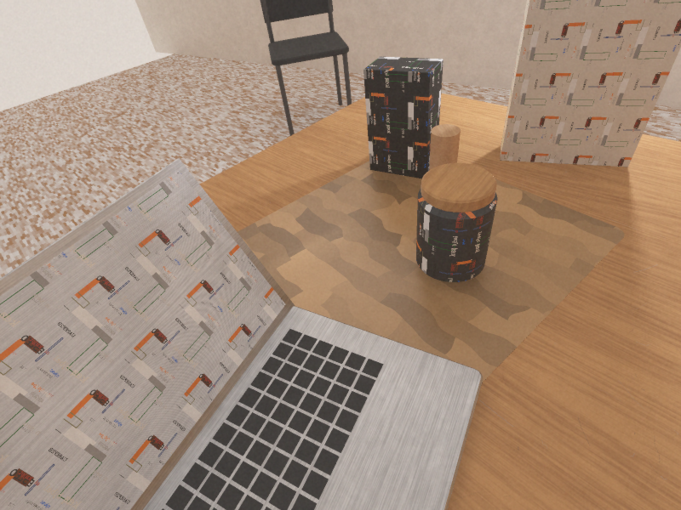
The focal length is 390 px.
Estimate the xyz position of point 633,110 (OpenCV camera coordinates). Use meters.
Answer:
(0.415, -0.204, 0.548)

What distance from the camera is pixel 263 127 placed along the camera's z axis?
2.592 m

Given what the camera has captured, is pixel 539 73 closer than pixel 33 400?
No

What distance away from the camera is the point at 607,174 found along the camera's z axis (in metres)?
0.593

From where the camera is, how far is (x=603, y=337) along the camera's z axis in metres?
0.392

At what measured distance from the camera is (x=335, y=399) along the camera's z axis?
1.183 ft

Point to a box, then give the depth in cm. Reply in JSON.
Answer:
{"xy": [402, 112], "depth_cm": 58.1}

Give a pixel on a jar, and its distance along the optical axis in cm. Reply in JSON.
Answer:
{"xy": [454, 221], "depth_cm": 39.9}

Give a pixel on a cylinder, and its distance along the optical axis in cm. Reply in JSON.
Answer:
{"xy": [443, 144], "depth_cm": 56.9}

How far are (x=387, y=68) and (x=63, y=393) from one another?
534 mm

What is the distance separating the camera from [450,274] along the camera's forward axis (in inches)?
17.76

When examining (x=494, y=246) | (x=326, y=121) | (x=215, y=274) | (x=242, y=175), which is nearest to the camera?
(x=215, y=274)

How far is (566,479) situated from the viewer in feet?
1.001

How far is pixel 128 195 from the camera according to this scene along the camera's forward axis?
13.14 inches

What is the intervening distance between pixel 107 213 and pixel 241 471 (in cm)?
24.1

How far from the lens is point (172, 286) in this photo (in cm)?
35.1

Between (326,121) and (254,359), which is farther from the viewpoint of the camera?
(326,121)

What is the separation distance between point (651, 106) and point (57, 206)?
2552mm

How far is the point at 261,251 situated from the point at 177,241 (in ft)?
0.639

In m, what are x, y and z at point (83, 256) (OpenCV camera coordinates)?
(-0.201, 0.001, 0.303)
